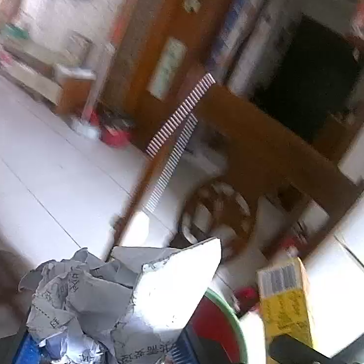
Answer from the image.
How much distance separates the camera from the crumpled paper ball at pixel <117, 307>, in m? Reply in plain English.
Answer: Looks like 0.088 m.
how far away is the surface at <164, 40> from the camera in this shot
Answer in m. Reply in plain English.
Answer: It's roughly 2.166 m from the lens.
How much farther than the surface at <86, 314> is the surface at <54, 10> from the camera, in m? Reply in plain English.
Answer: It's 2.616 m farther away.
